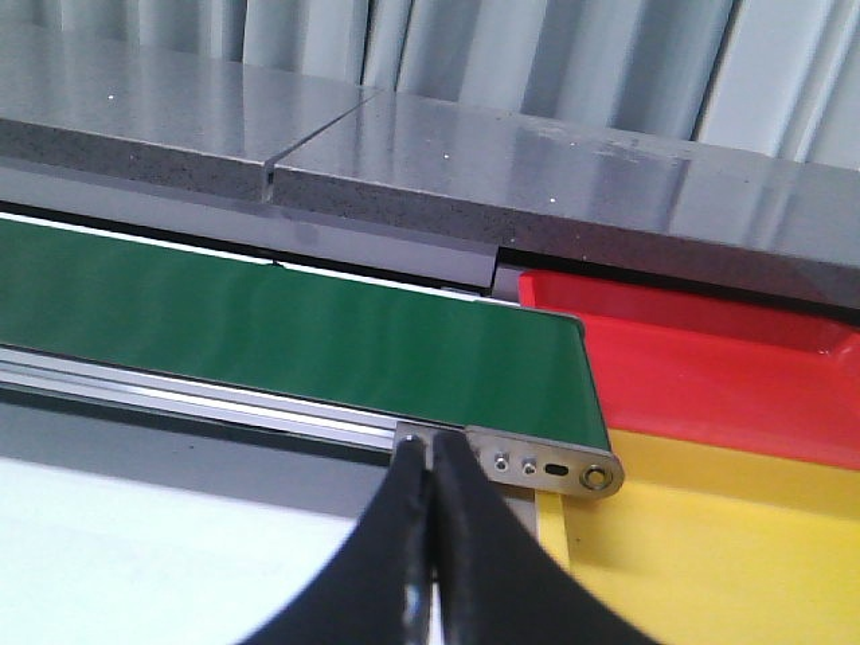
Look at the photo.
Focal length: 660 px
Gripper needs to face the yellow tray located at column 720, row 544. What's the shift across and up/down?
Options: 16.2 centimetres right; 18.3 centimetres down | 16.2 centimetres left; 18.3 centimetres down | 16.2 centimetres right; 18.3 centimetres up | 16.2 centimetres left; 18.3 centimetres up
16.2 centimetres right; 18.3 centimetres down

Where along the depth axis is the yellow tray, counting from the camera?
Options: 13.0 centimetres | 37.2 centimetres | 22.0 centimetres
37.2 centimetres

